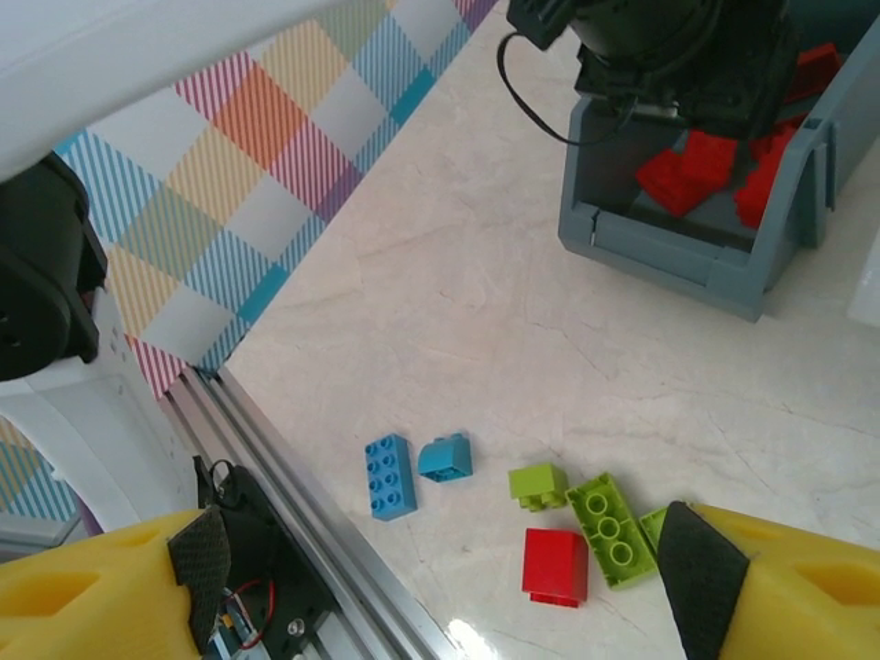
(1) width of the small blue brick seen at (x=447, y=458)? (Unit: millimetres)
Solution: 40 millimetres
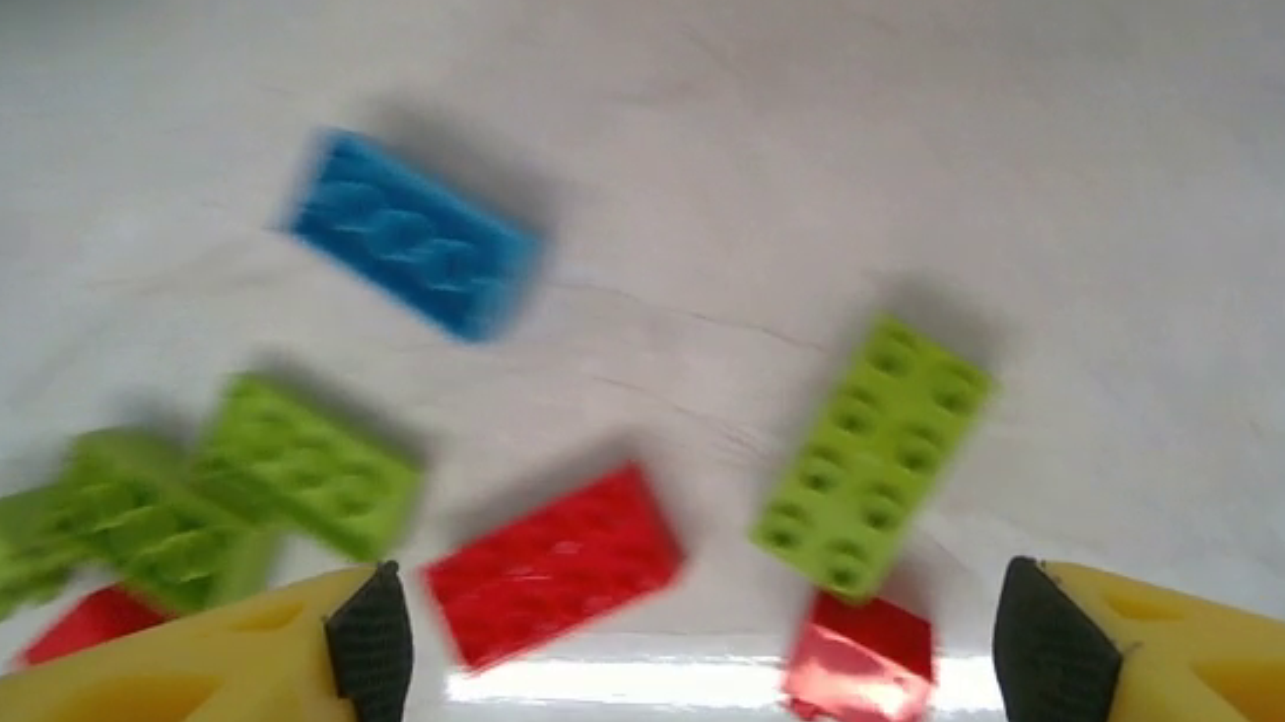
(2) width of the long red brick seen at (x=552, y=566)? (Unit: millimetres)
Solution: 31 millimetres
